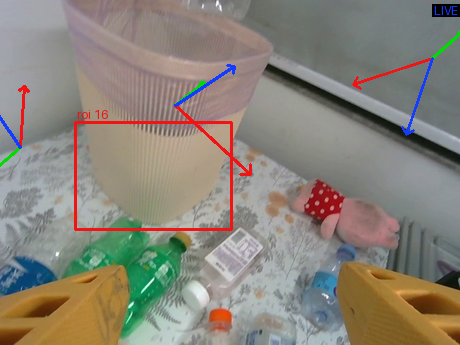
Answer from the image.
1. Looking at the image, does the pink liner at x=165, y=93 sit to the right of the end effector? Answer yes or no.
no
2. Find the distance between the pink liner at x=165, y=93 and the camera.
The camera is 12.5 inches from the pink liner at x=165, y=93.
